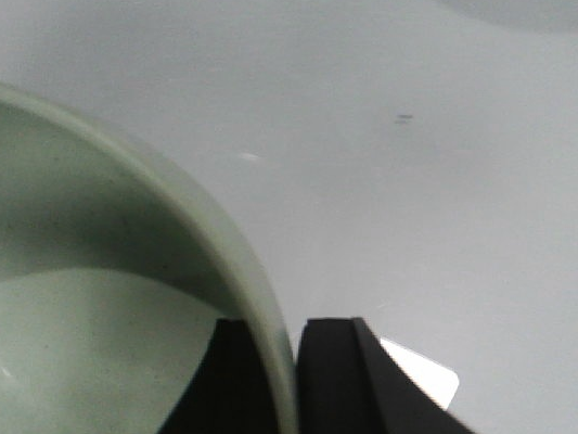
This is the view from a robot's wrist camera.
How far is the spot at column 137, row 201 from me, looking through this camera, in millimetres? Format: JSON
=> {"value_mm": 153}
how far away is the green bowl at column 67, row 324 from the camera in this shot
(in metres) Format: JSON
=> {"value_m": 0.161}
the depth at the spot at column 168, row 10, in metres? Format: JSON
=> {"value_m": 0.221}
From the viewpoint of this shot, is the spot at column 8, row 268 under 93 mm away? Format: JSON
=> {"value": false}
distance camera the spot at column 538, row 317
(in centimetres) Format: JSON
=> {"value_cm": 21.5}
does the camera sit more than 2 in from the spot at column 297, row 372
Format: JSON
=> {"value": true}
